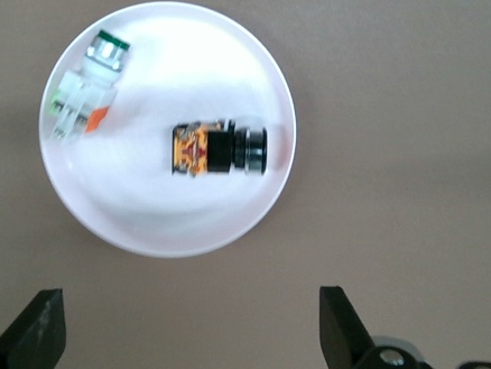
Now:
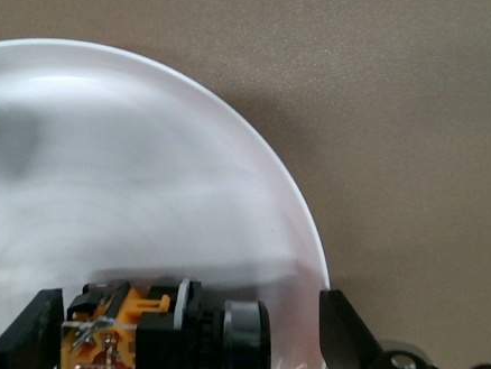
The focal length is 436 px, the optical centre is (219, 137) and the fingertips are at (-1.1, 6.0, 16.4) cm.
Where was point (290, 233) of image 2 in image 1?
[278, 98]
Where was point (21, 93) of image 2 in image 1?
[148, 29]
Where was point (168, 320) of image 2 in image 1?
[221, 129]
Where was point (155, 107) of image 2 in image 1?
[214, 36]
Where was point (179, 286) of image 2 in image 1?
[224, 121]
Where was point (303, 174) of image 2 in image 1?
[285, 70]
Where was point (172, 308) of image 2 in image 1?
[222, 127]
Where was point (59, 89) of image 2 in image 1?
[166, 26]
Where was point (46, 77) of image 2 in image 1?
[160, 21]
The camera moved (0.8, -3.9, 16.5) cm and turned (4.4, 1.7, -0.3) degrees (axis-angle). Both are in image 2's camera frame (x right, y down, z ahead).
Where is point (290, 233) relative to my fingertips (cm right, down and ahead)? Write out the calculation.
In image 1: (278, 98)
Lens distortion: small
Without the rotation = (278, 98) rotated by (-4.4, -1.7, 0.3) degrees = (265, 132)
Shift in y = 132 - 233 = -101 px
Pixels from centre = 132 - 137 = -5 px
Depth = (focal length × move down - pixels from centre × move ahead) / shift = (436 × (-3.9) - (-5) × 16.5) / (-101) = (-1700.4 - (-82.5)) / (-101) = -1617.9 / (-101) = 16.0 cm
Right of the camera = (x - centre x) × depth / focal length = (290 - 219) × 16.0 / 436 = 2.6 cm
Down from the camera = (y - centre y) × depth / focal length = (233 - 137) × 16.0 / 436 = 3.5 cm
From the fingertips = (right, down, depth) - fingertips = (2.6, 3.5, 16.0) - (-1.1, 6.0, 16.4) = (3.7, -2.5, -0.4) cm
Is that point where the fingertips would close? no
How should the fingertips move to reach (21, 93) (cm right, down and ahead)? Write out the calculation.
In image 1: (148, 29)
Lens distortion: small
Without the rotation = (148, 29) rotated by (-4.4, -1.7, 0.3) degrees = (136, 63)
Shift in x = 136 - 21 = 115 px
Pixels from centre = 136 - 219 = -83 px
Depth = (focal length × move right - pixels from centre × move ahead) / shift = (436 × 0.8 - (-83) × 16.5) / 115 = (348.8 - (-1369.5)) / 115 = 1718.3 / 115 = 14.9 cm
Right of the camera = (x - centre x) × depth / focal length = (21 - 219) × 14.9 / 436 = -6.8 cm
Down from the camera = (y - centre y) × depth / focal length = (93 - 137) × 14.9 / 436 = -1.5 cm
From the fingertips = (right, down, depth) - fingertips = (-6.8, -1.5, 14.9) - (-1.1, 6.0, 16.4) = (-5.7, -7.5, -1.5) cm
Is that point where the fingertips would close? no
